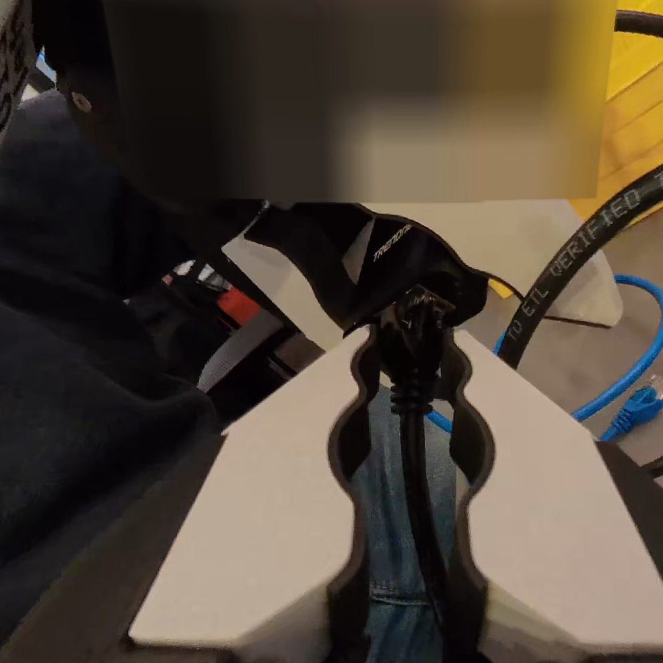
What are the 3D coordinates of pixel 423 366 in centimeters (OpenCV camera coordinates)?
(2.5, 1.0, 13.6)

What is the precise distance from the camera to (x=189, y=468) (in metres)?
0.09

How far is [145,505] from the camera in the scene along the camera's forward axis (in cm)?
8.3

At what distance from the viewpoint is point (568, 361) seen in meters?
0.36

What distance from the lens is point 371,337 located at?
12.6 cm

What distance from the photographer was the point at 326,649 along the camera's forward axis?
71mm

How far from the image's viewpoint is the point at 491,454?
0.284ft

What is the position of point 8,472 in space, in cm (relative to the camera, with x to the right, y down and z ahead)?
(-17.9, 8.5, 33.4)

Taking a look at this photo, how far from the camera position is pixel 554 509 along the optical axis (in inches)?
2.92

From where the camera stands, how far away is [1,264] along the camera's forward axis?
405 millimetres

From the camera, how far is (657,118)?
0.35m
